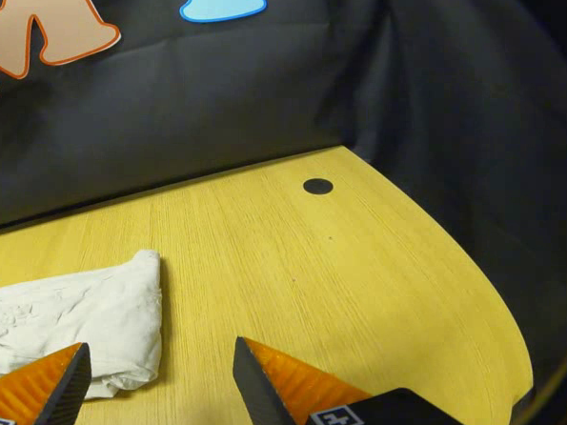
Which is the closer of the two, the table seen at 307,279 or the spot at 285,69? The table seen at 307,279
Tell me the distance from the viewpoint to the trousers seen at 59,313. No need to be exact. About 0.28 m
The spot at 214,265 closer than the spot at 253,70? Yes
How much distance lies between the spot at 214,265 and the trousers seen at 59,313, point to point? No need to be exact. About 0.22 m
Next: the spot at 295,354 or the spot at 21,135, which is closer to the camera? The spot at 295,354
Which would the camera see as farther away: the spot at 217,64 or the spot at 214,278? The spot at 217,64
